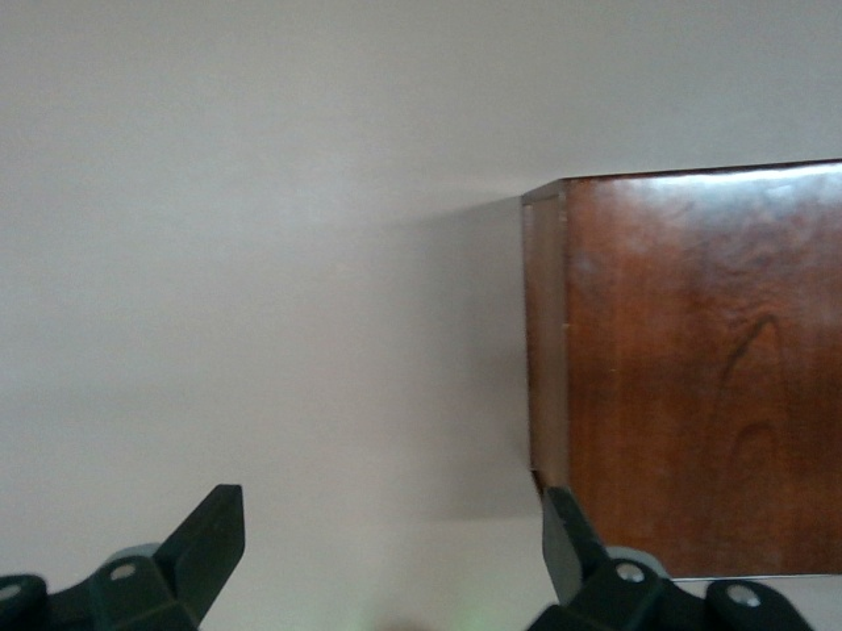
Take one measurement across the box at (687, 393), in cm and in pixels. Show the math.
Real size ≈ 33.6 cm
Opposite edges: (681, 173), (692, 576)
Size in pixels = √((692 - 681)² + (576 - 173)²) = 403 px
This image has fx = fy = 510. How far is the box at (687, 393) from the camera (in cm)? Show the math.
Depth = focal length × real size / size in pixels = 510 × 33.6 / 403 = 42.5 cm
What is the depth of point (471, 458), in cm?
64.8
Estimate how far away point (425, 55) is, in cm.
56.6
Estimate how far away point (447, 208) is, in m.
0.59
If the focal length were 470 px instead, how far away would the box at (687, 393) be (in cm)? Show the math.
Depth = focal length × real size / size in pixels = 470 × 33.6 / 403 = 39.2 cm
